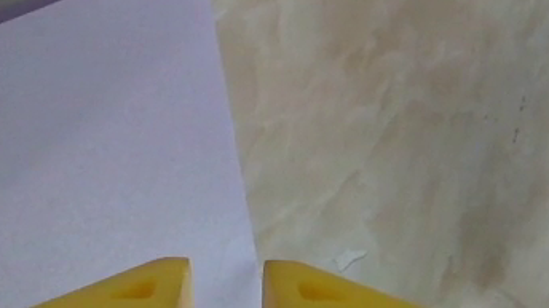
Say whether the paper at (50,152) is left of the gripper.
Yes

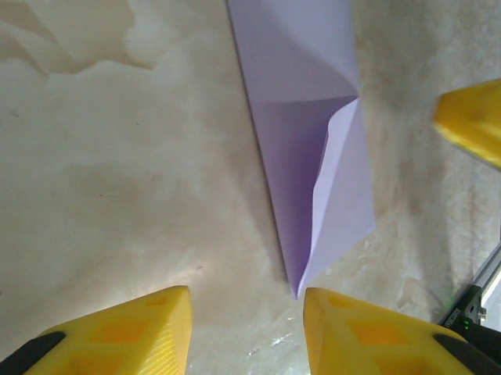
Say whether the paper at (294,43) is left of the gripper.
No

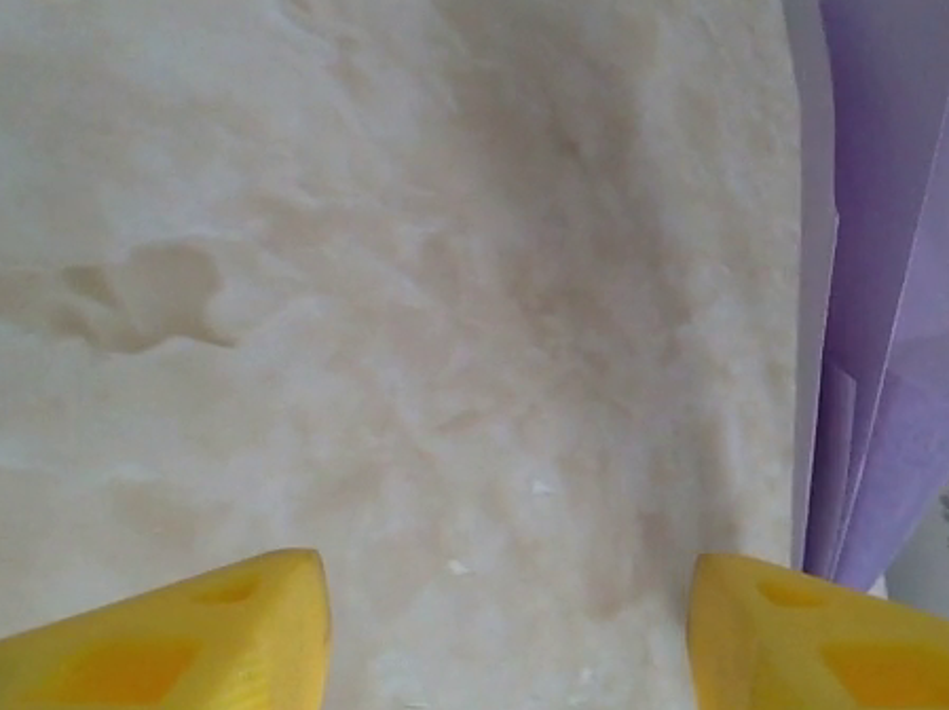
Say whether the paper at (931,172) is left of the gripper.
No

